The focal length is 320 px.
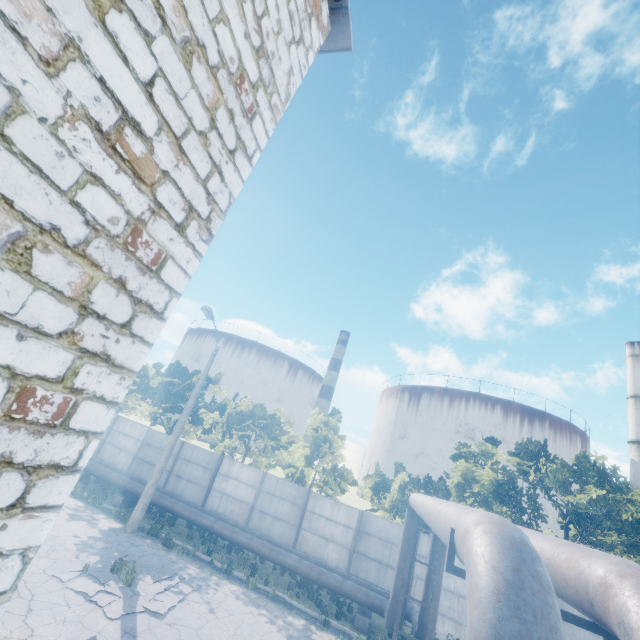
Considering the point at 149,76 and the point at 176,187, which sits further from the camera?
the point at 176,187

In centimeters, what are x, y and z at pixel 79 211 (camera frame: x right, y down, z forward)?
(-152, -69, 203)

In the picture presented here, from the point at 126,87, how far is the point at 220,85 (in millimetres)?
1059

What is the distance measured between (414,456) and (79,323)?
8422cm

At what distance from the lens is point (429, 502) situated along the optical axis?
6.19 metres

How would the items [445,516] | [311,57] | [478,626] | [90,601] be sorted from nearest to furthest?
[478,626] → [445,516] → [311,57] → [90,601]

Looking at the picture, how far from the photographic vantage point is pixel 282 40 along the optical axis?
370 cm

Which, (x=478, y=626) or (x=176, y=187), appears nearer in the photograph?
(x=478, y=626)

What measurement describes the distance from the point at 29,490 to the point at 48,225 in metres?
1.69

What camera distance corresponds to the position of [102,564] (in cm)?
1077

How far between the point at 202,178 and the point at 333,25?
3.77 meters

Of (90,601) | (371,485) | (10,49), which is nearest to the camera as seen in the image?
(10,49)

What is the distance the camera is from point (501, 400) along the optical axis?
242 feet

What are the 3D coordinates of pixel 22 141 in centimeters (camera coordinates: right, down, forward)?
(-158, -95, 170)

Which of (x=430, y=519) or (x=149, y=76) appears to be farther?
(x=430, y=519)

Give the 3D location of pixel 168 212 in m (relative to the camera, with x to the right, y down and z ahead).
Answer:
(-1.26, -0.90, 2.67)

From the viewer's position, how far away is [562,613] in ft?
9.30

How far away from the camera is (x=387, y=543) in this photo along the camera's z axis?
1598 centimetres

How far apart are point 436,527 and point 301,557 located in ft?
43.2

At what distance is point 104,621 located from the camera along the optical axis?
8.24 m

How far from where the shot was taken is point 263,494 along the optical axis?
59.5ft

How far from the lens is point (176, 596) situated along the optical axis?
10398 mm

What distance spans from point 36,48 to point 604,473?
21802mm
